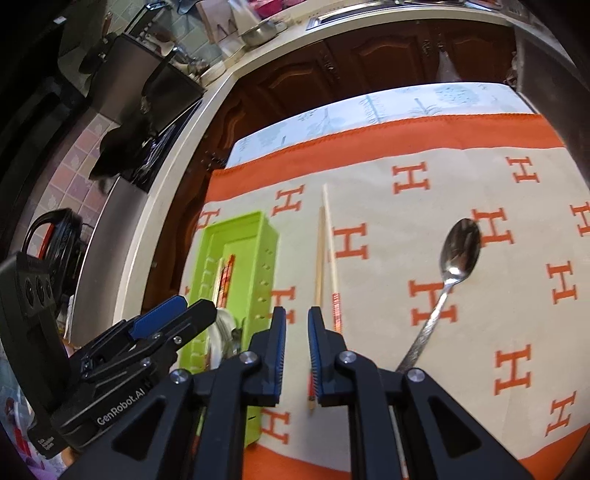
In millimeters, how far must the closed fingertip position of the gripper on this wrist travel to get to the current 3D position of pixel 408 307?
127

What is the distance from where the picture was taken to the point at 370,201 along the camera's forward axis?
259 millimetres

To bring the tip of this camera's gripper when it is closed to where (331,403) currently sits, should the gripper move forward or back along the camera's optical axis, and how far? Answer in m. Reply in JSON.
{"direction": "back", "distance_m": 0.062}

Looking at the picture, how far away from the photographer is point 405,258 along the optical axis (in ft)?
0.70

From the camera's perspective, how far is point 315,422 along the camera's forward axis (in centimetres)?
18.9

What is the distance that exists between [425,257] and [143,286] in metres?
0.44

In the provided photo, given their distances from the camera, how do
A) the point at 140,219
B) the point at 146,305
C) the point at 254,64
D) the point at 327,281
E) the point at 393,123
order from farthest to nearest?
1. the point at 254,64
2. the point at 140,219
3. the point at 146,305
4. the point at 393,123
5. the point at 327,281

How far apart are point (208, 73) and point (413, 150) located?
89.9cm

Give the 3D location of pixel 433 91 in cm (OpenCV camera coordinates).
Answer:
(25.4, -30.1, 27.7)

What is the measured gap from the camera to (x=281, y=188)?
1.122ft

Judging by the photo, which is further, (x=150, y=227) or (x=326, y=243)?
(x=150, y=227)

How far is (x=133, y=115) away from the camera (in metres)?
0.43

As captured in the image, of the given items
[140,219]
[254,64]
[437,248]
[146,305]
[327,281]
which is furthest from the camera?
[254,64]

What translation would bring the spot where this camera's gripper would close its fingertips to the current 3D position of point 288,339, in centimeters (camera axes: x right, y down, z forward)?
(-0.9, 6.0, 11.4)

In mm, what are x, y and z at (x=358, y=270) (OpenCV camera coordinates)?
(67, 17, 235)

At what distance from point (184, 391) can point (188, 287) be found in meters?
0.34

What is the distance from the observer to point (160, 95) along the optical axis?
565mm

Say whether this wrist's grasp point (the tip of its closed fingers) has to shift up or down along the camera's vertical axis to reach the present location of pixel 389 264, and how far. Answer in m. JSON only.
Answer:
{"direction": "up", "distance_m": 0.026}

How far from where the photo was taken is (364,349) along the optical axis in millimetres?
200

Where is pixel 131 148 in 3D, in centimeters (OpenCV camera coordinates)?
(-51.7, -33.2, 51.1)

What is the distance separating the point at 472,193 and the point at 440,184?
0.04 m

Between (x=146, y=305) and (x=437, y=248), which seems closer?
(x=437, y=248)

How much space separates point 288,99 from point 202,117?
0.39 metres

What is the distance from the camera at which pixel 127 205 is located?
0.37m

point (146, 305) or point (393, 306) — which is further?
point (146, 305)

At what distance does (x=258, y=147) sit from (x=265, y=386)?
46.9 cm

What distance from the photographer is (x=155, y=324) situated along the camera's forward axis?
0.510ft
